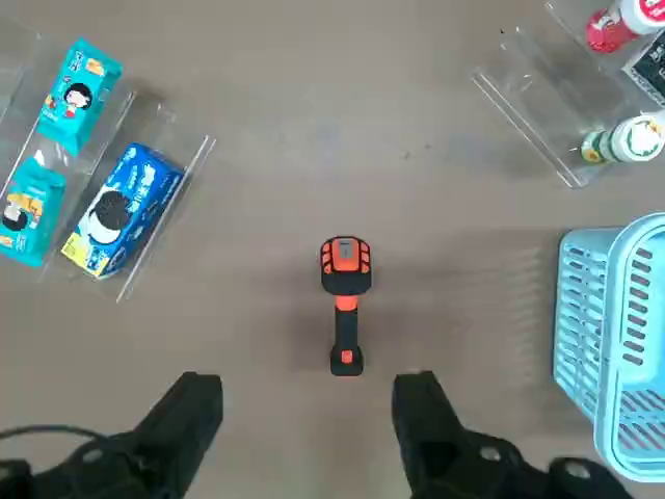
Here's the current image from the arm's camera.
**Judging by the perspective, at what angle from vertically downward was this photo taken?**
about 8°

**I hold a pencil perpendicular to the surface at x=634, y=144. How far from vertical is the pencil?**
about 13°

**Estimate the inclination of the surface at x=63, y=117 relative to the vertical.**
about 85°

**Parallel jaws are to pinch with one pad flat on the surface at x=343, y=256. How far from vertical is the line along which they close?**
about 60°

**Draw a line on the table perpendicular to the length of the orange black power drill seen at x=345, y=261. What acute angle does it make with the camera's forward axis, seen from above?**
about 90°

